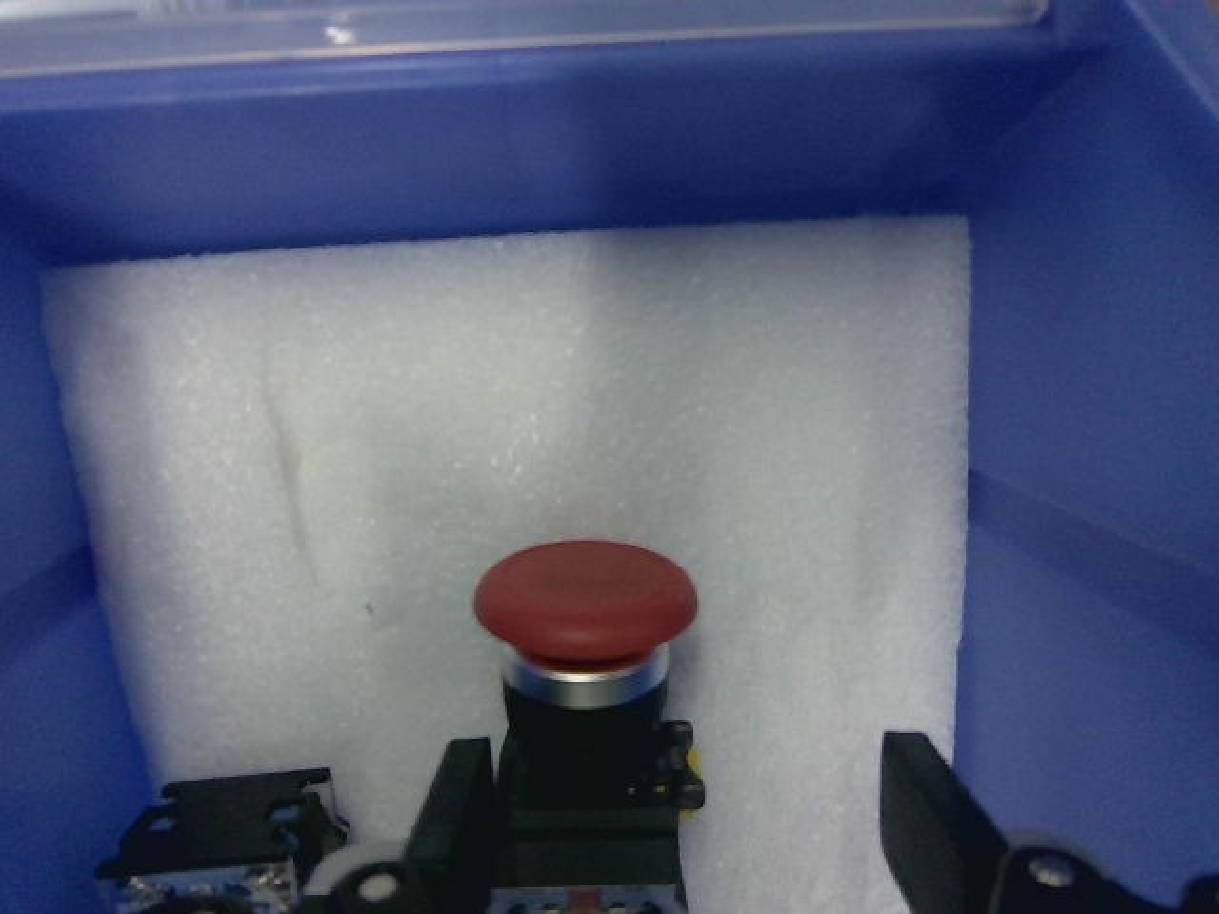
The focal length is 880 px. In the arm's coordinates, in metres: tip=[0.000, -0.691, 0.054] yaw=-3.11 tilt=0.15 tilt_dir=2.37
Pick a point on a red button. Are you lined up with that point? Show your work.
Red button: pixel (581, 600)
Spot straight below the gripper: (682, 776)
Error right in the image ≈ -0.018 m
Error up in the image ≈ 0.036 m
Image right, in the arm's axes = (cos(yaw), sin(yaw)) = (cos(-3.11), sin(-3.11)) = (-1.000, -0.032)
Image up, in the arm's axes = (-sin(yaw), cos(yaw)) = (0.032, -1.000)
Move = error right · image right + error up · image up = -0.018 · (-1.000, -0.032) + 0.036 · (0.032, -1.000) = (0.019, -0.035) m
Goal = tip + move = (0.000, -0.691) + (0.019, -0.035) = (0.019, -0.726) m
Distance to move = √(0.019² + (-0.035)²) = 0.040 m
Lined up (within 0.02 m)? 0.040 ≥ 0.02, so no
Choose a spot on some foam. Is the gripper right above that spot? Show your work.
Foam: pixel (319, 433)
Spot straight below the gripper: (682, 776)
Error right in the image ≈ -0.065 m
Error up in the image ≈ 0.060 m
Image right, in the arm's axes = (cos(yaw), sin(yaw)) = (cos(-3.11), sin(-3.11)) = (-1.000, -0.032)
Image up, in the arm's axes = (-sin(yaw), cos(yaw)) = (0.032, -1.000)
Move = error right · image right + error up · image up = -0.065 · (-1.000, -0.032) + 0.060 · (0.032, -1.000) = (0.067, -0.058) m
Goal = tip + move = (0.000, -0.691) + (0.067, -0.058) = (0.067, -0.749) m
Distance to move = √(0.067² + (-0.058)²) = 0.089 m
Lined up (within 0.02 m)? 0.089 ≥ 0.02, so no
